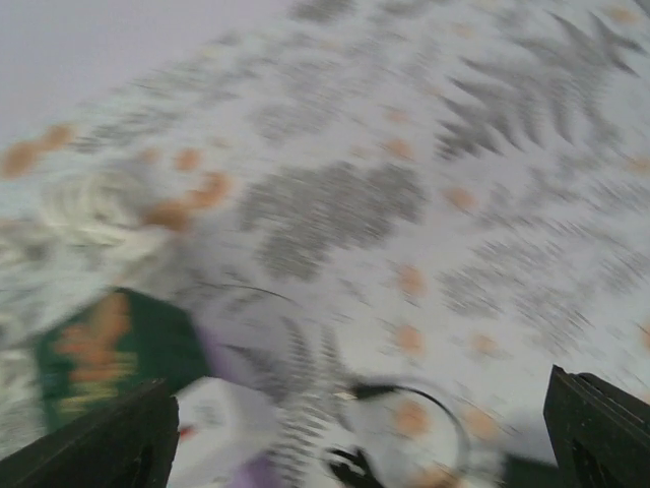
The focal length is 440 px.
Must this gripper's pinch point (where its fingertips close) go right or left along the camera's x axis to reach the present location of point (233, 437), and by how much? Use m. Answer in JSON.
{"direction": "left", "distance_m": 0.046}

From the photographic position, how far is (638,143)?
0.25m

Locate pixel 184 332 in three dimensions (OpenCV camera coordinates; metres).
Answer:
(-0.072, 0.046, 0.232)

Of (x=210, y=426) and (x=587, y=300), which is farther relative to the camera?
(x=587, y=300)

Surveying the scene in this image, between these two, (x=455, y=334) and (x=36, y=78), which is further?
(x=36, y=78)

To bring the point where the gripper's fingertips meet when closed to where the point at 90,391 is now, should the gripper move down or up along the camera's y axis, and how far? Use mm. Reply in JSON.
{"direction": "down", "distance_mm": 27}

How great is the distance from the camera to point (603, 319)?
0.22 m

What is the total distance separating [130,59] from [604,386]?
1.388 ft

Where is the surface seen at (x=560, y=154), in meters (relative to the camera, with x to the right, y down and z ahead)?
(0.149, -0.057, 0.264)

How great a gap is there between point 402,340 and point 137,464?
0.600ft

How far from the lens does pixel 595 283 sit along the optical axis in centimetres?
22.9

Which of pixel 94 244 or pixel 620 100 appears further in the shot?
pixel 94 244

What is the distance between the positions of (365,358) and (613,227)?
16.3cm

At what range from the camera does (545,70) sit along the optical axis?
0.950ft

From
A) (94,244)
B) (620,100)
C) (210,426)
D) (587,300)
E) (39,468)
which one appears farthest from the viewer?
(94,244)

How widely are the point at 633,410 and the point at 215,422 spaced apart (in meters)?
0.15

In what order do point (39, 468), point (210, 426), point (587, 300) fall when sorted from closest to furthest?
point (39, 468) < point (210, 426) < point (587, 300)

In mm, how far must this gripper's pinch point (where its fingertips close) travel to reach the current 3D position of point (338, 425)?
161

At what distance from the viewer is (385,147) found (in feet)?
0.99

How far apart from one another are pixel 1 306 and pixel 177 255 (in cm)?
14.8

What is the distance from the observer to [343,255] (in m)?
0.28

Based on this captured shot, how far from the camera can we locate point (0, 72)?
0.37 m

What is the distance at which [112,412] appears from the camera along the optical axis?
0.08 metres

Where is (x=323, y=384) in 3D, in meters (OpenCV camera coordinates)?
(0.000, 0.082, 0.253)

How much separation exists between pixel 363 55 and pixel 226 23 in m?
0.13

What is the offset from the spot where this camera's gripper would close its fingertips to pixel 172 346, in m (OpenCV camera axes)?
(-0.082, 0.014, 0.119)

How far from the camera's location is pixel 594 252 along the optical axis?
0.772ft
